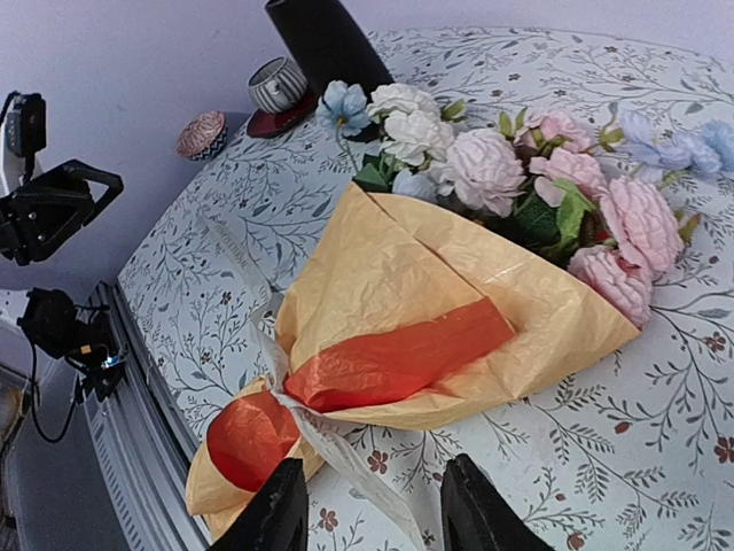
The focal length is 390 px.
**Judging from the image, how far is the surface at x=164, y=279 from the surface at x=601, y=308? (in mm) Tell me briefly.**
Straight-line distance, the surface at x=164, y=279 to the surface at x=601, y=308: 571 millimeters.

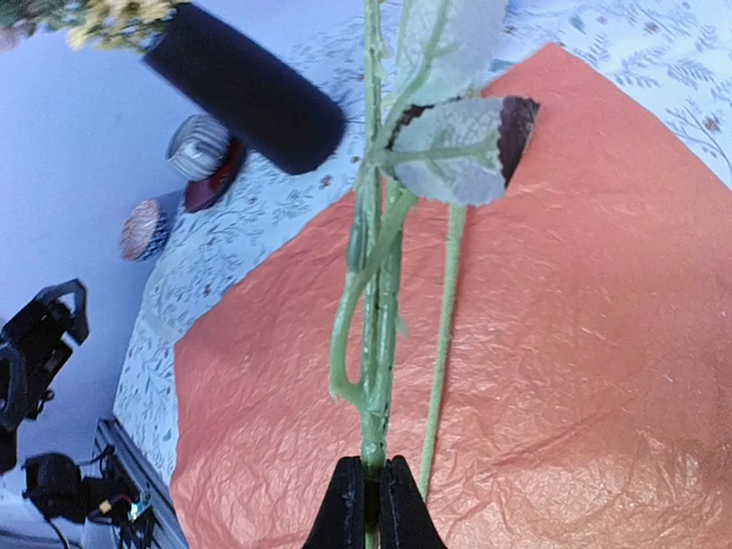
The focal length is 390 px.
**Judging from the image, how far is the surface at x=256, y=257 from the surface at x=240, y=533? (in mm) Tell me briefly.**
Straight-line distance, the surface at x=256, y=257 to the surface at x=240, y=533: 282 millimeters.

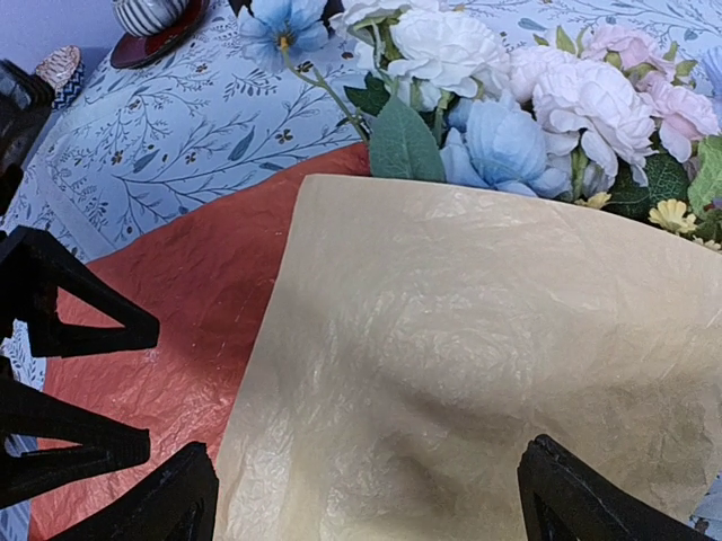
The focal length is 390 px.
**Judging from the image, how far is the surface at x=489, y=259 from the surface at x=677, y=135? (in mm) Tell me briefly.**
Straight-line distance, the surface at x=489, y=259 to the surface at x=677, y=135: 148 millimeters.

